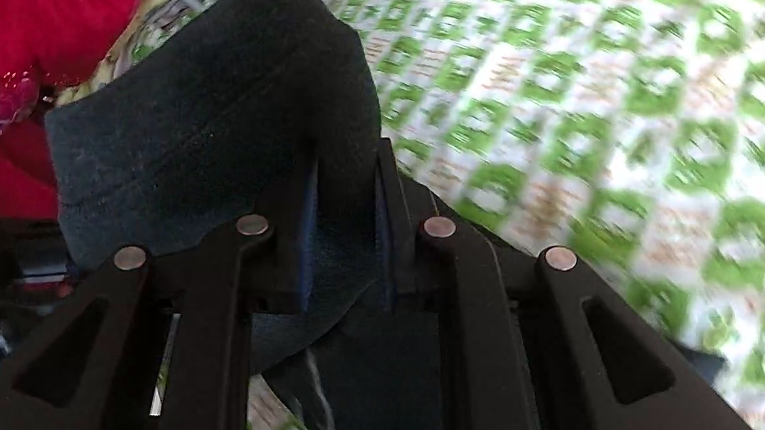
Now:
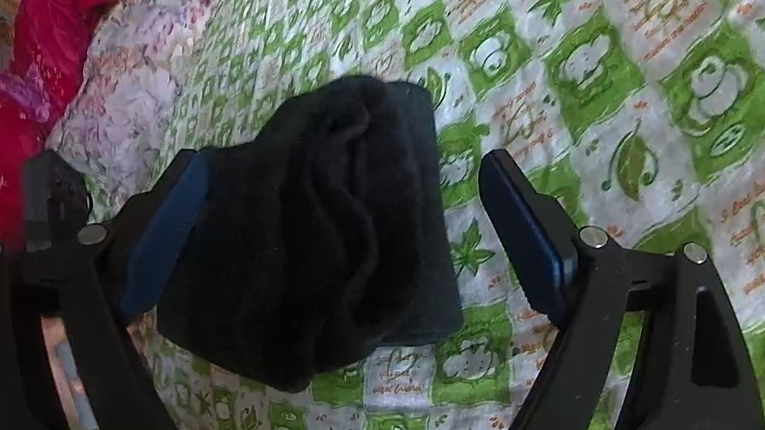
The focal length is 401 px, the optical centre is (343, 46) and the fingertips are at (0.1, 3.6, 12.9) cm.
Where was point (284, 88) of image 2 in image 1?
[521, 120]
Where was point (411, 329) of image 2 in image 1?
out of view
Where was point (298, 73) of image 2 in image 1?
[550, 118]
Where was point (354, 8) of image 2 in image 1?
[671, 98]
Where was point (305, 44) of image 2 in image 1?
[576, 82]
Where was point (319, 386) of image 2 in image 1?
out of view
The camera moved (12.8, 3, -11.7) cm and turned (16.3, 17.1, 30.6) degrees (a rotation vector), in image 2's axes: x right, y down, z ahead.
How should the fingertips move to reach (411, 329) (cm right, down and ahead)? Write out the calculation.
Same point in image 1: out of view, so can't triangulate
Depth ≈ 12.0 cm
Right of the camera ≈ 2.5 cm
Down from the camera ≈ 10.5 cm
Offset = (right, down, depth) − fingertips = (2.5, 10.5, 12.0) − (0.1, 3.6, 12.9) = (2.4, 6.9, -0.9) cm
Between the fingers? no
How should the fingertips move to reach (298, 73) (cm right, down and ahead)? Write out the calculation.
Same point in image 1: (550, 118)
Lens distortion: too large to triangulate
Depth ≈ 36.1 cm
Right of the camera = (x − centre x) × depth ÷ focal length = (298 − 343) × 36.1 ÷ 401 = -4.1 cm
Down from the camera = (y − centre y) × depth ÷ focal length = (73 − 46) × 36.1 ÷ 401 = 2.4 cm
Offset = (right, down, depth) − fingertips = (-4.1, 2.4, 36.1) − (0.1, 3.6, 12.9) = (-4.2, -1.2, 23.2) cm
Between the fingers? no
